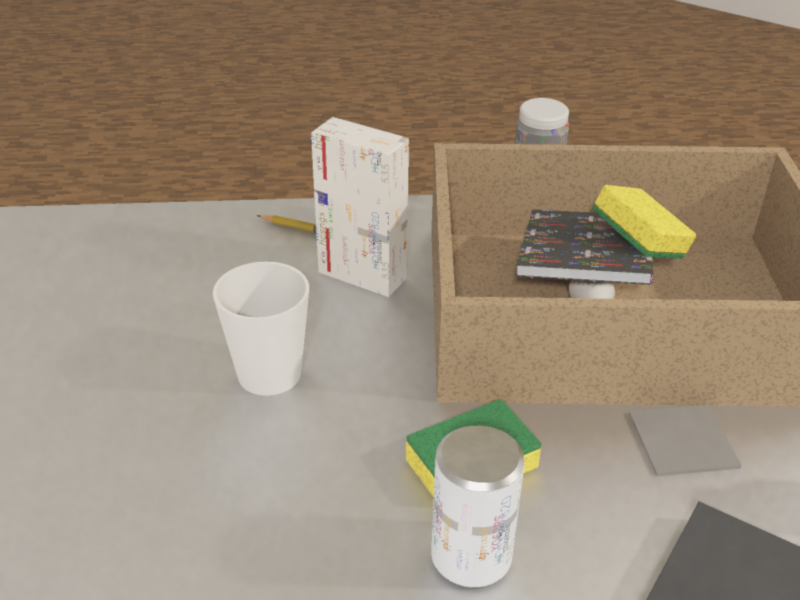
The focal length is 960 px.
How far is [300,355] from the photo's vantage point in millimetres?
931

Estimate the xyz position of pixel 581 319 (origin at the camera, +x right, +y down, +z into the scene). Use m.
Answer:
(0.164, 0.018, 0.866)

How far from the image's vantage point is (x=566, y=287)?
107.5 centimetres

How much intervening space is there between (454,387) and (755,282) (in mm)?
402

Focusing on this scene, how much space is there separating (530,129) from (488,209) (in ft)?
0.343

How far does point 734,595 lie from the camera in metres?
0.730

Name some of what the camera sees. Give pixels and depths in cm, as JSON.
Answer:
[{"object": "can", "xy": [476, 505], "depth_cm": 69.9}, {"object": "book", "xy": [580, 250], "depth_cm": 97.6}]

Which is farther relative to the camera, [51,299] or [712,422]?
[51,299]

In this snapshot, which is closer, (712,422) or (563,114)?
(712,422)

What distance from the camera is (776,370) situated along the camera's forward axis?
0.902m

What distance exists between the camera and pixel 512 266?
110.6 cm

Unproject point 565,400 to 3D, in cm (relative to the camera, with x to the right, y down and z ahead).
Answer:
(16.0, 9.7, 92.8)

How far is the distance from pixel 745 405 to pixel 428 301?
1.130 feet

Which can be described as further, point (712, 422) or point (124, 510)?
point (712, 422)

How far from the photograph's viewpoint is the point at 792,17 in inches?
154.92

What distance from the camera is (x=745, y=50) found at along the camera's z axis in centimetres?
376.0

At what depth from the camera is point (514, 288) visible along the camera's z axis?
1072mm

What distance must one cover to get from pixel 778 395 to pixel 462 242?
398mm
